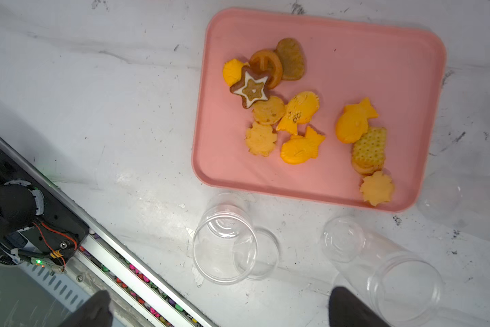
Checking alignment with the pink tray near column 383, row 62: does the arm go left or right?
The answer is right.
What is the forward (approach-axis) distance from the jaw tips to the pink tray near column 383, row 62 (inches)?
10.6 inches more.
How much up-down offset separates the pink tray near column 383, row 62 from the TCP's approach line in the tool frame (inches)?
About 2.8 inches up.
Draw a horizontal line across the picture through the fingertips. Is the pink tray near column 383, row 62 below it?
No.
